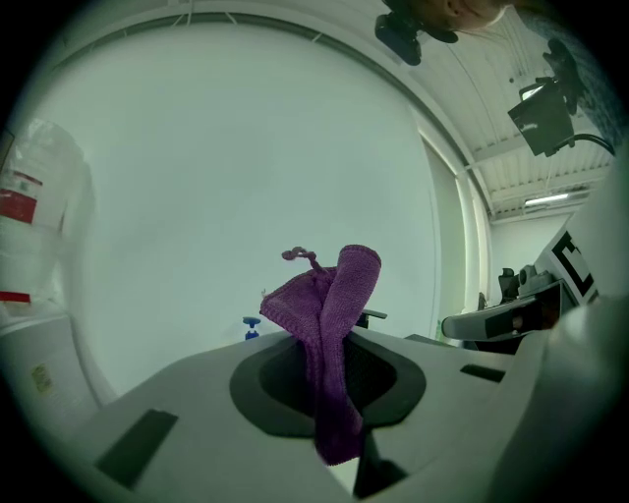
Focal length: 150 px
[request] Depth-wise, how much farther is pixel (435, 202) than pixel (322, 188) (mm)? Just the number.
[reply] 337
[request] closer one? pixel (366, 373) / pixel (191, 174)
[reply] pixel (366, 373)
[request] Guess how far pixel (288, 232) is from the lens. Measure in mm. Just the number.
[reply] 383
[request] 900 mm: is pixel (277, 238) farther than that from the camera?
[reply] No.
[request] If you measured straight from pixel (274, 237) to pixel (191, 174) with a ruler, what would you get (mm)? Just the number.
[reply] 272
